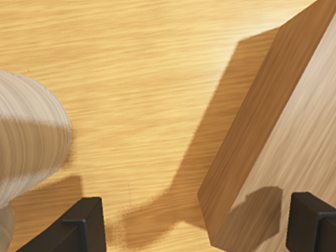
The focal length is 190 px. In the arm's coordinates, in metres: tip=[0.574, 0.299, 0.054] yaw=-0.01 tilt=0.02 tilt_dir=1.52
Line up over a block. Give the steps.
Block: pixel (314, 115)
Spot straight below the gripper: (186, 169)
Offset right in the picture ≈ 0.055 m
Offset up in the picture ≈ 0.045 m
Picture right, in the arm's axes = (cos(yaw), sin(yaw)) = (cos(-0.01), sin(-0.01)) = (1.000, -0.010)
Picture up, in the arm's axes = (-sin(yaw), cos(yaw)) = (0.010, 1.000)
Move = offset right * picture right + offset up * picture up = 0.055 * (1.000, -0.010) + 0.045 * (0.010, 1.000) = (0.055, 0.044) m
New position = tip + move = (0.574, 0.299) + (0.055, 0.044) = (0.629, 0.343) m
Distance to move = sqrt(0.055^2 + 0.044^2) = 0.070 m
Already lined up (within 0.02 m)? 0.070 >= 0.02, so no
